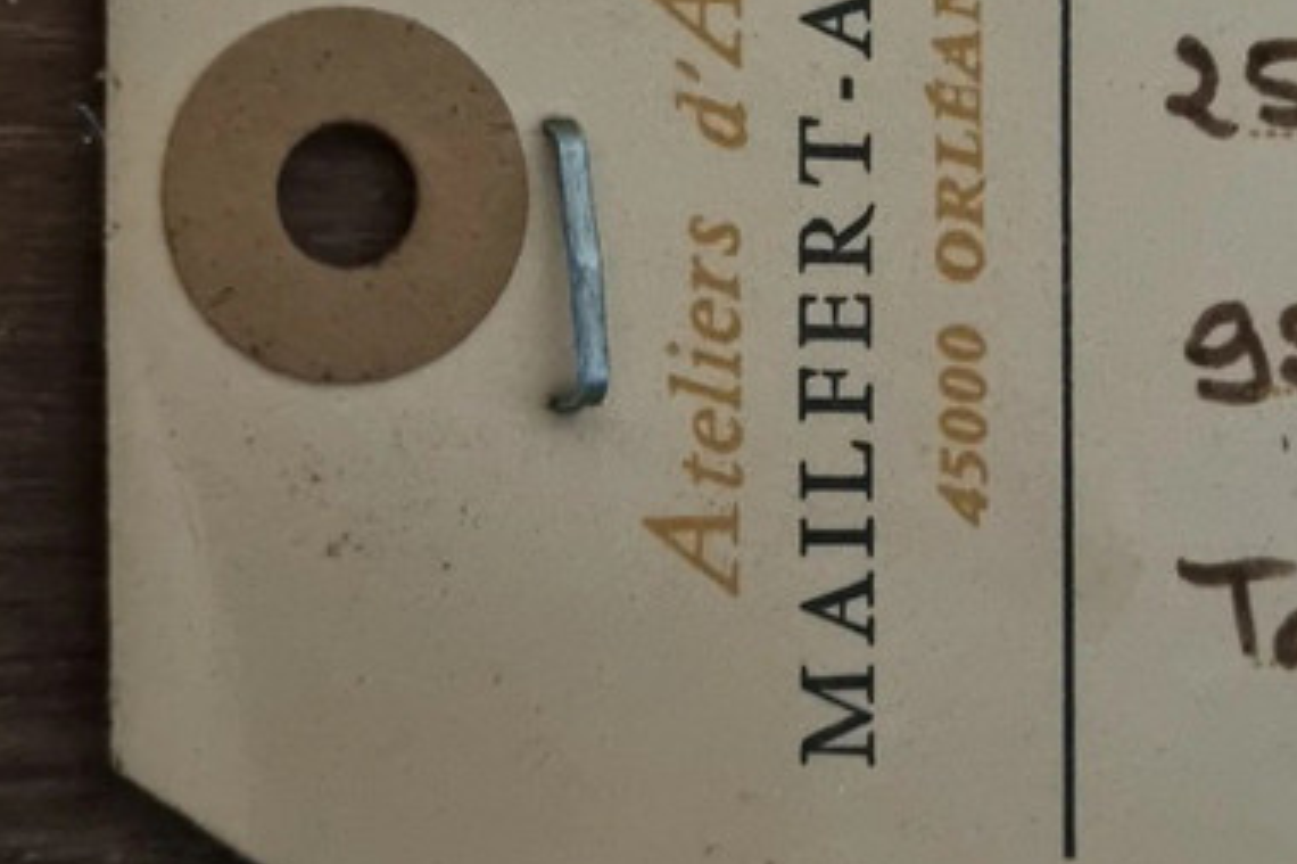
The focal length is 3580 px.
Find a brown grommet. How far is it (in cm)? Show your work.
Position in the image: (257, 237)
Edges: (329, 8), (360, 380)
Apparent span = √((360 - 329)² + (380 - 8)²) = 373 px
Real span ≈ 1.6 cm
Depth = focal length × real span / apparent span = 3580 × 1.6 / 373 = 15.4 cm
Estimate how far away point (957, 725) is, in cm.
15.9
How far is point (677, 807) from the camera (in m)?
0.157
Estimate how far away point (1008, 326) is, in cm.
16.0
